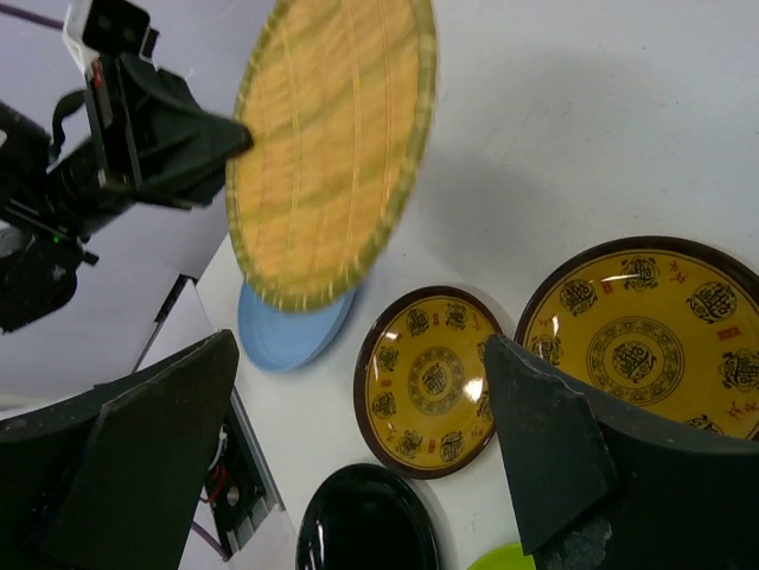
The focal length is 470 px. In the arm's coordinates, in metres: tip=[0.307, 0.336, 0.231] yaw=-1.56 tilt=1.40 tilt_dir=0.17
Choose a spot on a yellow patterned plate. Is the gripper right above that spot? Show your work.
Yellow patterned plate: at (420, 386)
Spot straight below the gripper: (589, 429)
Gap right in the image ~ -0.127 m
Gap up in the image ~ 0.048 m
Image right, in the arm's axes = (cos(yaw), sin(yaw)) = (cos(-1.56), sin(-1.56)) = (0.011, -1.000)
Image up, in the arm's axes = (-sin(yaw), cos(yaw)) = (1.000, 0.011)
Move = gap right * image right + gap up * image up = -0.127 * (0.011, -1.000) + 0.048 * (1.000, 0.011) = (0.047, 0.128) m
Target = tip + move = (0.307, 0.336) + (0.047, 0.128) = (0.354, 0.464) m
Distance to move = sqrt(0.047**2 + 0.128**2) = 0.136 m
Lined up (within 0.02 m)? 0.136 >= 0.02, so no
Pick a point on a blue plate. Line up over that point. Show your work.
Blue plate: at (280, 341)
Spot straight below the gripper: (589, 429)
Gap right in the image ~ -0.313 m
Gap up in the image ~ 0.127 m
Image right, in the arm's axes = (cos(yaw), sin(yaw)) = (cos(-1.56), sin(-1.56)) = (0.011, -1.000)
Image up, in the arm's axes = (-sin(yaw), cos(yaw)) = (1.000, 0.011)
Move = gap right * image right + gap up * image up = -0.313 * (0.011, -1.000) + 0.127 * (1.000, 0.011) = (0.124, 0.314) m
Target = tip + move = (0.307, 0.336) + (0.124, 0.314) = (0.431, 0.650) m
Distance to move = sqrt(0.124**2 + 0.314**2) = 0.338 m
Lined up to begin with (within 0.02 m)? 0.338 >= 0.02, so no
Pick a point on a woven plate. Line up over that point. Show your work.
Woven plate: at (336, 100)
Spot straight below the gripper: (589, 429)
Gap right in the image ~ -0.024 m
Gap up in the image ~ 0.130 m
Image right, in the arm's axes = (cos(yaw), sin(yaw)) = (cos(-1.56), sin(-1.56)) = (0.011, -1.000)
Image up, in the arm's axes = (-sin(yaw), cos(yaw)) = (1.000, 0.011)
Move = gap right * image right + gap up * image up = -0.024 * (0.011, -1.000) + 0.130 * (1.000, 0.011) = (0.130, 0.025) m
Target = tip + move = (0.307, 0.336) + (0.130, 0.025) = (0.437, 0.361) m
Distance to move = sqrt(0.130**2 + 0.025**2) = 0.132 m
Lined up to begin with (within 0.02 m)? 0.132 >= 0.02, so no
